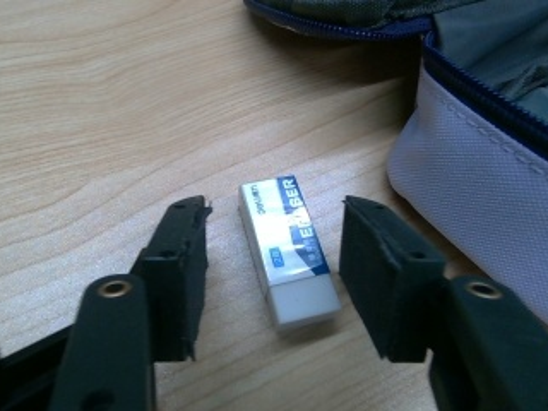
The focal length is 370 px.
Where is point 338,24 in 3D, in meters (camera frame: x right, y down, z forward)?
(0.020, -0.057, 0.120)

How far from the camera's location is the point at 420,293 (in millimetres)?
71

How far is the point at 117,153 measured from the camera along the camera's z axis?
0.127m

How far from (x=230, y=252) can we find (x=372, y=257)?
0.048 m

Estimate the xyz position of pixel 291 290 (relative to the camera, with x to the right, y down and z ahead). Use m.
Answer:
(0.004, 0.022, 0.097)

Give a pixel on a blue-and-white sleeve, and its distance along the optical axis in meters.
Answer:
(286, 249), 0.102 meters

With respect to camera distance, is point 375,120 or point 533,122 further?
point 375,120

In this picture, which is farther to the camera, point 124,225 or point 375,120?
point 375,120

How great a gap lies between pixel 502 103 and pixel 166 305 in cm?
8.7

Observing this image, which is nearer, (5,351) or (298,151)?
(5,351)

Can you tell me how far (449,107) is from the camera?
0.333 ft

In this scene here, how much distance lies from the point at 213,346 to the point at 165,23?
5.63 inches

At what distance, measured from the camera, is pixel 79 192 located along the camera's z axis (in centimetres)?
11.7

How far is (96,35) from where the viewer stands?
0.517 feet

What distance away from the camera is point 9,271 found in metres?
0.102

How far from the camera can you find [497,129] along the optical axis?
0.092 meters

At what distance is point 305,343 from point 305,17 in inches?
4.08

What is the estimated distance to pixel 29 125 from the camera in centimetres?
12.9
